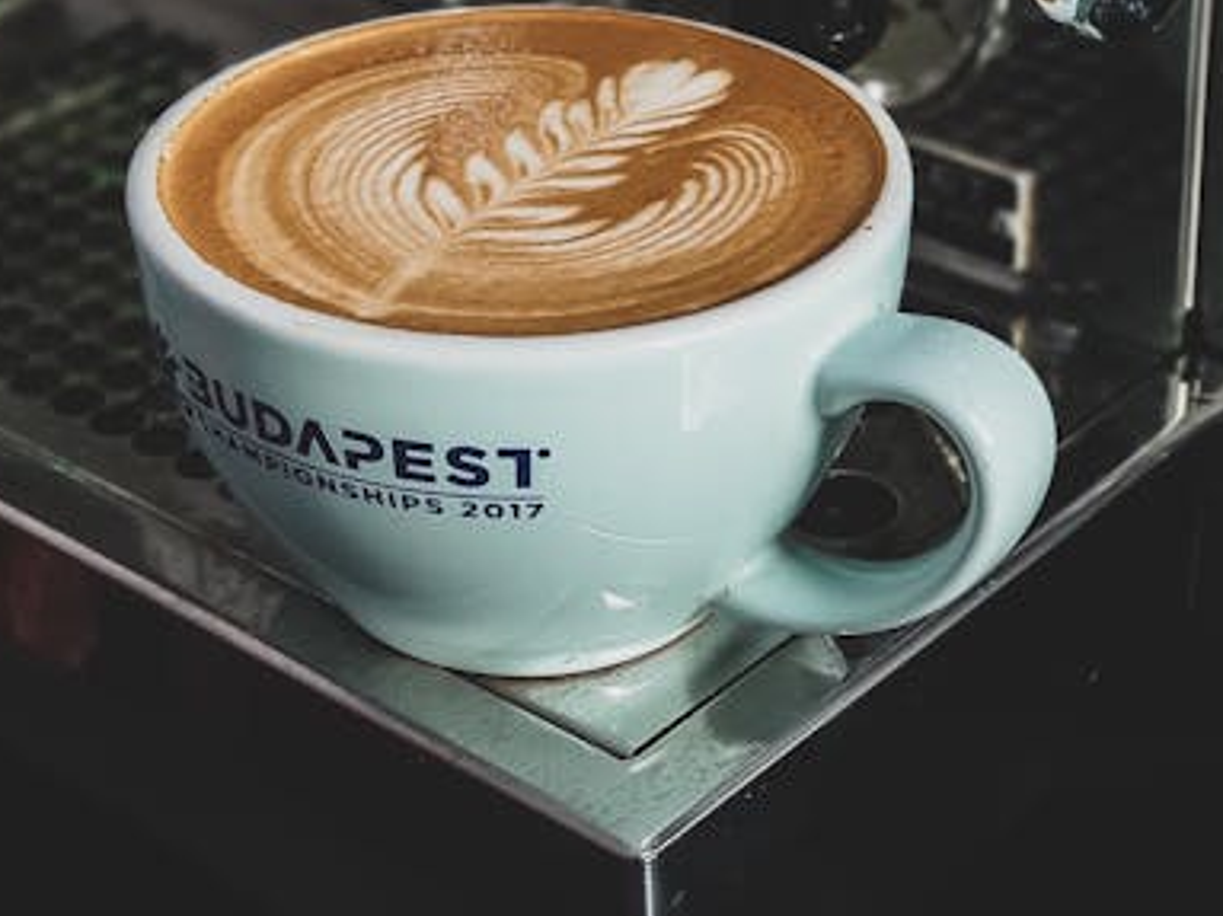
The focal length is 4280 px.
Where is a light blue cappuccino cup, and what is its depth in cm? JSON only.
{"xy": [589, 442], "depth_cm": 54.6}
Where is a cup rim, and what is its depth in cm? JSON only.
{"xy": [477, 343], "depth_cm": 54.5}
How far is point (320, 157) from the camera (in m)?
0.60
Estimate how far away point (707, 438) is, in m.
0.55
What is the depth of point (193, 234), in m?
0.57
